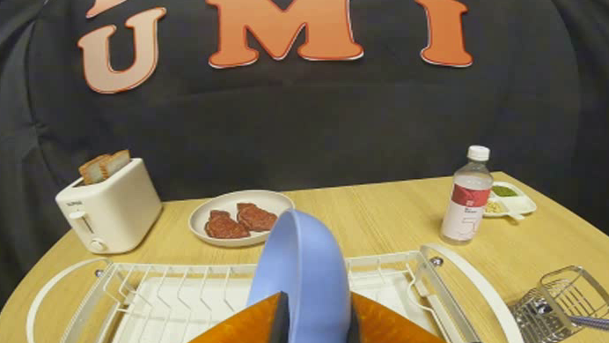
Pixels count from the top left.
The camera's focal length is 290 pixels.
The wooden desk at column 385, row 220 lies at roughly 50.4cm from the camera.
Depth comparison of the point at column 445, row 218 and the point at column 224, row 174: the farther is the point at column 224, row 174.
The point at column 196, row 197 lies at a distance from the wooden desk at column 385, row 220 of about 48.6cm.
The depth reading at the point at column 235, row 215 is 54.7cm.
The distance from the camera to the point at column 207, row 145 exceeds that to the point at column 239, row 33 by 10.6cm.
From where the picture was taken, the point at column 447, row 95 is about 62.2cm away.
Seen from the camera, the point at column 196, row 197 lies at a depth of 72.3cm.
